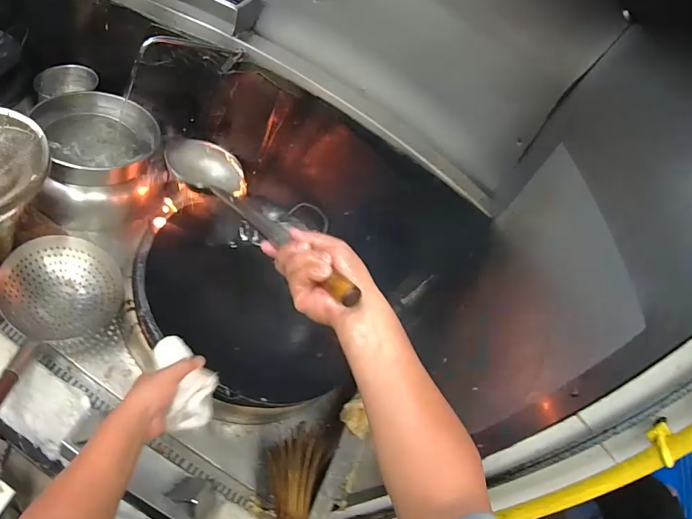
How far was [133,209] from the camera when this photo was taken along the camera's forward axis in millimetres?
885

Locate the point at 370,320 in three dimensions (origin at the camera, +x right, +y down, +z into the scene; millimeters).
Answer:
(25, 60, 429)

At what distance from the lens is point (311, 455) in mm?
687

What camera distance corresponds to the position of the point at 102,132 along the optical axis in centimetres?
84.4

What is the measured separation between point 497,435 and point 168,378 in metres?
0.441

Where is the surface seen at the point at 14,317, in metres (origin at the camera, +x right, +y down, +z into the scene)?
(-0.545, 0.083, 0.555)

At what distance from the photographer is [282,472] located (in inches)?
25.38

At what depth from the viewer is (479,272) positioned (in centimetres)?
87.0

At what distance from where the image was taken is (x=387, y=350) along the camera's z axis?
0.416 metres

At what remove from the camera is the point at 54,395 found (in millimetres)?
504

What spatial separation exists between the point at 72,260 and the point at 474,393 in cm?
74.3

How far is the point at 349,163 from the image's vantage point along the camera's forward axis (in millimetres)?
959

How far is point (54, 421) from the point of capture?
48.3 cm

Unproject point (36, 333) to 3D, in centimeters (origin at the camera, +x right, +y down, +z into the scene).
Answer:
(-52.3, 11.7, 58.6)

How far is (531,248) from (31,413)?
2.904 feet
